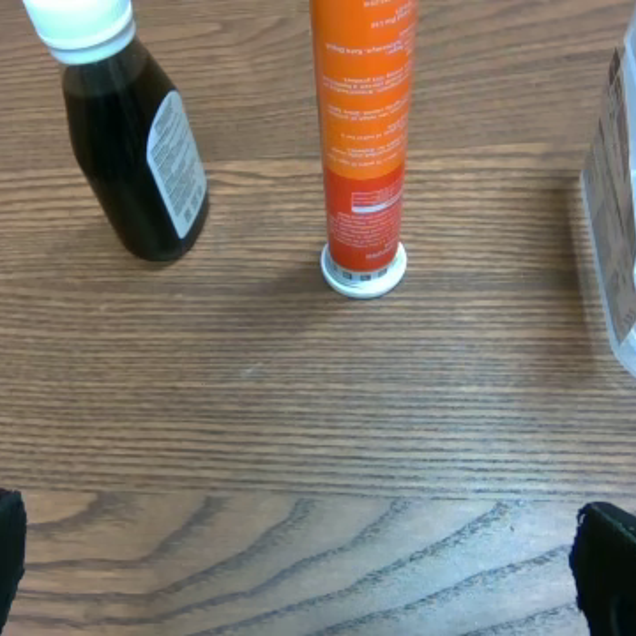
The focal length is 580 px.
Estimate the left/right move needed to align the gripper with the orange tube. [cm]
1.6 cm to the right
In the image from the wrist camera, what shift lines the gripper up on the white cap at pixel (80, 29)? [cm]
6.3 cm to the left, 7.5 cm up
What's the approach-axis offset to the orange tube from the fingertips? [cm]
8.4 cm
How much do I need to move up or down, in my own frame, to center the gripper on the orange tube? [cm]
7.5 cm up
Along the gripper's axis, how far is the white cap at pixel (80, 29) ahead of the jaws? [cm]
11.8 cm
